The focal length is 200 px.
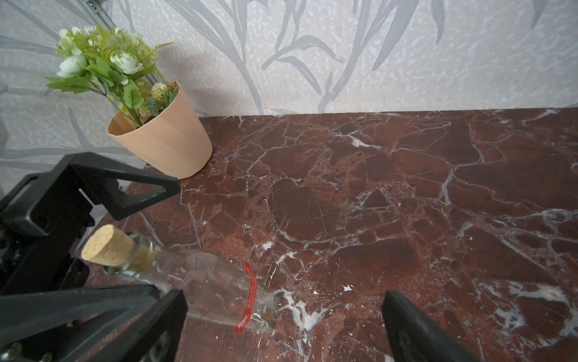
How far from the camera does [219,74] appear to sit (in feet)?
2.041

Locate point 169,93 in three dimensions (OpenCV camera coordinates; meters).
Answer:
(-0.278, -0.202, 0.499)

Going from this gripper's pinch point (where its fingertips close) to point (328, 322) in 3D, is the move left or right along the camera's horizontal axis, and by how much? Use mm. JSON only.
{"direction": "right", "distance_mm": 68}

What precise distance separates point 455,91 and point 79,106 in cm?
97.6

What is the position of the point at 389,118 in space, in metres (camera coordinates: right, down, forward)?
(0.257, -0.143, 0.487)

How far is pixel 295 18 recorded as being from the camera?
445 millimetres

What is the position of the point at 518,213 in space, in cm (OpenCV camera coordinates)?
(35.7, 4.4, 30.6)

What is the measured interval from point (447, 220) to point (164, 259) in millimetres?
399

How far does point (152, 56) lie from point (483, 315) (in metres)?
0.735

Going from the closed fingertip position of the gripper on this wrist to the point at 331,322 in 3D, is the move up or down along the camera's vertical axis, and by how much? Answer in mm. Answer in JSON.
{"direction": "down", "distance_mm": 142}

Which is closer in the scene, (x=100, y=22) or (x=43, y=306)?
(x=43, y=306)

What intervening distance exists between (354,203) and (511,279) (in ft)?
0.727

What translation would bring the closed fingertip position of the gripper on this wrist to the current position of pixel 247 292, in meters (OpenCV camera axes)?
(-0.037, 0.059, 0.121)

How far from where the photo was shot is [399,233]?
0.340m

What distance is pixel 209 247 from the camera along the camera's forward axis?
1.436 ft

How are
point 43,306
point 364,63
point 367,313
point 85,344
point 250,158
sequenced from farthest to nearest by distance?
point 250,158
point 364,63
point 367,313
point 85,344
point 43,306

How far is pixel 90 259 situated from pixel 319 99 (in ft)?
1.836

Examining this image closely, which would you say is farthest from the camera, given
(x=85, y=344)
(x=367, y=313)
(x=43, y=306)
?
(x=367, y=313)

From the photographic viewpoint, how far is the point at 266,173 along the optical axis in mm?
510

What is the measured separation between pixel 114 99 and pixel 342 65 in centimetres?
54.9

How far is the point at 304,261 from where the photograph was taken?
0.362 m

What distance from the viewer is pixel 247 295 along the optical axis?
0.215m

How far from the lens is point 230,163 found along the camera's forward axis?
1.873 feet

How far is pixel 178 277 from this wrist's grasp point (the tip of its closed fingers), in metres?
0.109

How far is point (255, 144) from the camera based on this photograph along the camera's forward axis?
58.6 centimetres

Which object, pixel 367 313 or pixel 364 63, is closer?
pixel 367 313
